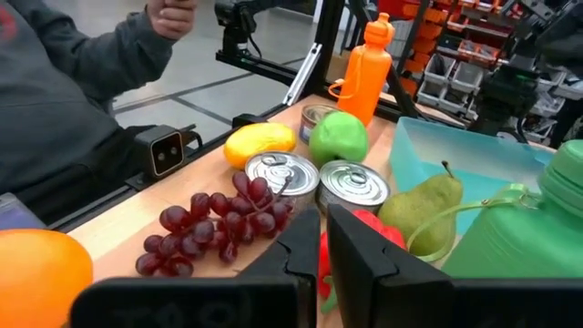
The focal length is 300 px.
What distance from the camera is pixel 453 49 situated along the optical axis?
74.82 inches

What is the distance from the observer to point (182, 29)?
0.577m

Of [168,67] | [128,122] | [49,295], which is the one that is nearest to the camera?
[49,295]

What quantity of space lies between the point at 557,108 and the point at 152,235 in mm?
2207

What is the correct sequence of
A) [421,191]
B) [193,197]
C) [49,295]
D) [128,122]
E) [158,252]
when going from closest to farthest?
[49,295], [158,252], [193,197], [421,191], [128,122]

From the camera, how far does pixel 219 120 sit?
214.9 cm

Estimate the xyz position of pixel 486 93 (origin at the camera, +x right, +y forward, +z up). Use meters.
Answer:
(0.350, 0.527, 0.129)

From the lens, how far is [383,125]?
593 millimetres

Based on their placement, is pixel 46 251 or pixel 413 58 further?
pixel 413 58

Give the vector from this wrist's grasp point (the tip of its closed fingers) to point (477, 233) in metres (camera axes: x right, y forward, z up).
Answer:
(0.108, 0.078, -0.026)

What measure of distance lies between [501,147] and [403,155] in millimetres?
195

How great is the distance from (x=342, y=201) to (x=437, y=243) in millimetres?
100

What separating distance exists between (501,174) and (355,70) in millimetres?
299

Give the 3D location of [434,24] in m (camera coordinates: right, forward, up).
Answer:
(1.012, 2.095, 1.009)

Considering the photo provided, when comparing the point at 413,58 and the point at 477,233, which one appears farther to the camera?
the point at 413,58

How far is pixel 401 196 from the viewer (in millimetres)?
301

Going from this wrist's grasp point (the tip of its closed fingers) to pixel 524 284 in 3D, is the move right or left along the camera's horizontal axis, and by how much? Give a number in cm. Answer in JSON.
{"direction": "right", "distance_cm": 1.7}

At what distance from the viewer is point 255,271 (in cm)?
6.0

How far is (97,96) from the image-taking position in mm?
667

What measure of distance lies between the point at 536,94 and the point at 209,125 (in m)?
1.861

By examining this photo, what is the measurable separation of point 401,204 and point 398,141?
0.177m

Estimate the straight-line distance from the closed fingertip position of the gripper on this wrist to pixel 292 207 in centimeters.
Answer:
18.9

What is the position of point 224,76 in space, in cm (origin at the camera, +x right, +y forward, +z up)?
(-67.8, 291.6, 87.1)

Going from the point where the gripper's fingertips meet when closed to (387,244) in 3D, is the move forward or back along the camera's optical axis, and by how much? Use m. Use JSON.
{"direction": "back", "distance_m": 0.038}

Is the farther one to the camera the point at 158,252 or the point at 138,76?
the point at 138,76

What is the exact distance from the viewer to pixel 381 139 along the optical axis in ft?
1.760

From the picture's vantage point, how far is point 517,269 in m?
0.164
